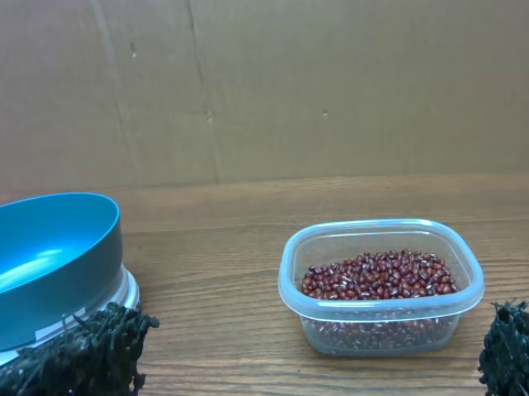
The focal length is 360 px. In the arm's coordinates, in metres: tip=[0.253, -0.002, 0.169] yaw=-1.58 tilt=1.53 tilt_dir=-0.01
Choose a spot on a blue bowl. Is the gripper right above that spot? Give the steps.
Blue bowl: at (43, 238)
Going straight down, the gripper lands: below the image
Error right in the image ≈ -0.292 m
Error up in the image ≈ 0.236 m
Image right, in the arm's axes = (cos(yaw), sin(yaw)) = (cos(-1.58), sin(-1.58)) = (-0.009, -1.000)
Image up, in the arm's axes = (-sin(yaw), cos(yaw)) = (1.000, -0.009)
Move = error right · image right + error up · image up = -0.292 · (-0.009, -1.000) + 0.236 · (1.000, -0.009) = (0.239, 0.290) m
Target = tip + move = (0.253, -0.002) + (0.239, 0.290) = (0.492, 0.288) m
Length of the move = √(0.239² + 0.290²) = 0.376 m
Lined up (within 0.02 m)? 0.376 ≥ 0.02, so no
